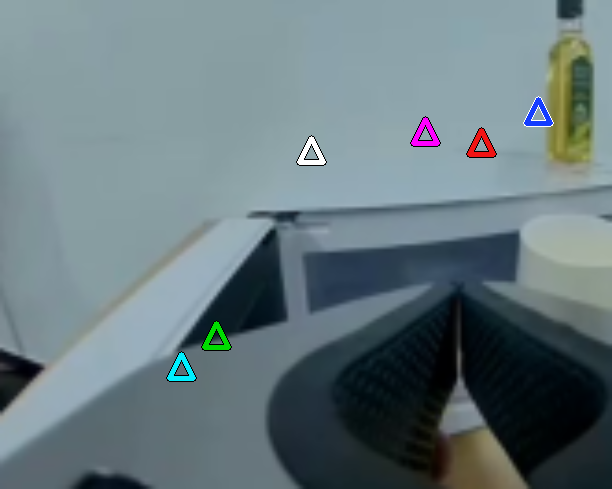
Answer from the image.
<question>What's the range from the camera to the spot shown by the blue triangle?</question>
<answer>roughly 747 mm</answer>
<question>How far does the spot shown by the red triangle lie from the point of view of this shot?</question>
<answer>roughly 809 mm</answer>
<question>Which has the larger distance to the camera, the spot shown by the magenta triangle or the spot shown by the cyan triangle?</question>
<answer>the spot shown by the magenta triangle</answer>
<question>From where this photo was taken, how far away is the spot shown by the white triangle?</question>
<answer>roughly 885 mm</answer>
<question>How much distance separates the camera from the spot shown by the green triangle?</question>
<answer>roughly 132 mm</answer>
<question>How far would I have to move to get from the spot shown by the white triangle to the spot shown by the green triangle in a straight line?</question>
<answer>roughly 802 mm</answer>
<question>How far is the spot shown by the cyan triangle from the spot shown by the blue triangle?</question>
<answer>roughly 1030 mm</answer>
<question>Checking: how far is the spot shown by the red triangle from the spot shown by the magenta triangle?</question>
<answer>roughly 169 mm</answer>
